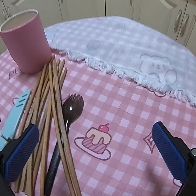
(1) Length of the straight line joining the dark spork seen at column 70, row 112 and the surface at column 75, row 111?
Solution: ~0.009 m
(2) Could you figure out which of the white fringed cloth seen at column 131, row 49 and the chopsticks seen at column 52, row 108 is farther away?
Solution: The white fringed cloth
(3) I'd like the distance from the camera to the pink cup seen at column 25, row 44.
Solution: ~0.206 m
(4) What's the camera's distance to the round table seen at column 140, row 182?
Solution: ~0.154 m
